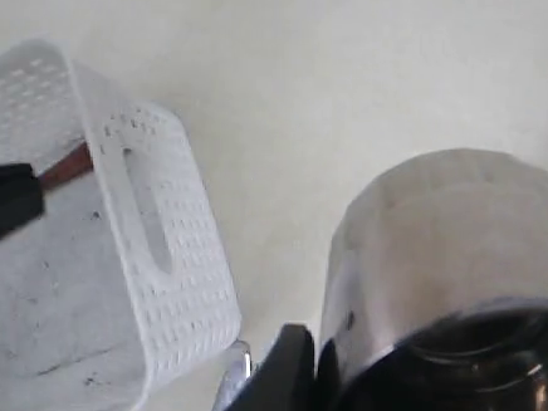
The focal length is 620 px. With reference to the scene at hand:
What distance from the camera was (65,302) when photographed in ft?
1.09

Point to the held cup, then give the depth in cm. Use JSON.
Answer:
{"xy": [500, 353], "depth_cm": 13.5}

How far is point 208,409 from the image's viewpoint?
0.30 metres

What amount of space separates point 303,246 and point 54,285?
0.466ft

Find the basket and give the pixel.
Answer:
[148, 228]

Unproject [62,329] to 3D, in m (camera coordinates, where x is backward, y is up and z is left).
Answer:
(-0.333, -0.065, 0.111)

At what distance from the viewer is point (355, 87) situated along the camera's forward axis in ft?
0.91

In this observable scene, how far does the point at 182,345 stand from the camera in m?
0.24

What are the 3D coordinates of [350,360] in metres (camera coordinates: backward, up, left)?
(-0.092, -0.023, -0.011)

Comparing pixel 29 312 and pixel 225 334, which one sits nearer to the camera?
pixel 225 334

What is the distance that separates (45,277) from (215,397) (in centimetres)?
11.6

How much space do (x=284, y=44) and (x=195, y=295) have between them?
124mm

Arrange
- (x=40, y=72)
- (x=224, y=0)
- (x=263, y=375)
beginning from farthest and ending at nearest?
(x=224, y=0) → (x=40, y=72) → (x=263, y=375)

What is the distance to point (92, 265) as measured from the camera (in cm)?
32.8

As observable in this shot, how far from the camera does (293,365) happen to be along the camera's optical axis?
0.318 feet

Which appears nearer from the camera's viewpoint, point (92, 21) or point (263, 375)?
point (263, 375)

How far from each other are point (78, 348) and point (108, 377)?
0.92 inches

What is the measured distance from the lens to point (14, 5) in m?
0.36

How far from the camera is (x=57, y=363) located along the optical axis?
1.094 feet
